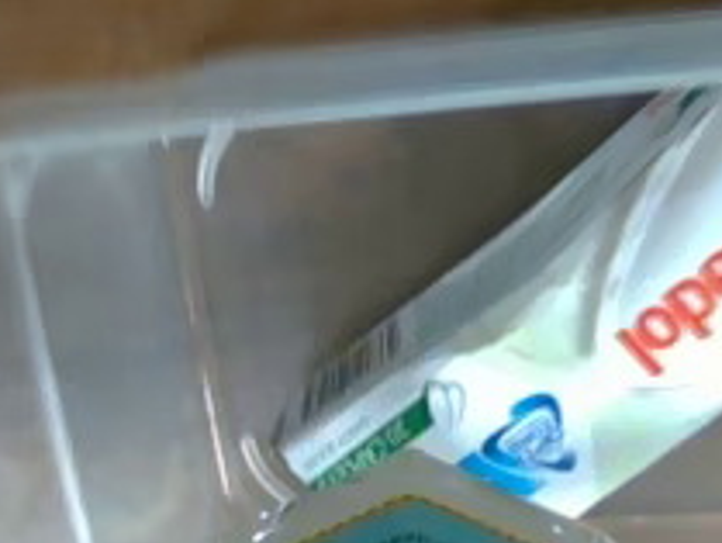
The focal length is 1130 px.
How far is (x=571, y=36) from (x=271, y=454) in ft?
0.38

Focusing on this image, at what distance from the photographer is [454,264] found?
9.40 inches

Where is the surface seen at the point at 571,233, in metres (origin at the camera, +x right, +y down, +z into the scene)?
(0.039, -0.007, 0.205)

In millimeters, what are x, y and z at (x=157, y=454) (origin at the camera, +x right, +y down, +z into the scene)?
(-47, 42, 262)

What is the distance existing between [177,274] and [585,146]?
0.300 ft

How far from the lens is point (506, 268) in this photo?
21.5 cm

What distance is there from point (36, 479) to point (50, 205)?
68 millimetres

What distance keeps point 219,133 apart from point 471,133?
5.2 centimetres

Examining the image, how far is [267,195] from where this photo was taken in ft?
0.78

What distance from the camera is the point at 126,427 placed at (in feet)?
0.86

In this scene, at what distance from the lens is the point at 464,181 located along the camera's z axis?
233 millimetres

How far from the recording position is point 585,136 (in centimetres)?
22.7

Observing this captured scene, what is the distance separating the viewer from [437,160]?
0.762 ft

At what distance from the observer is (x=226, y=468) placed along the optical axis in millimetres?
261

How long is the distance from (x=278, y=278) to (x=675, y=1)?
0.10 m

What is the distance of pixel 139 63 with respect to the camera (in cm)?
23.3

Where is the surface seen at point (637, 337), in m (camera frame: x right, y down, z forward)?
(0.050, 0.012, 0.200)

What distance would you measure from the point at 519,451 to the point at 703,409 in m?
0.04
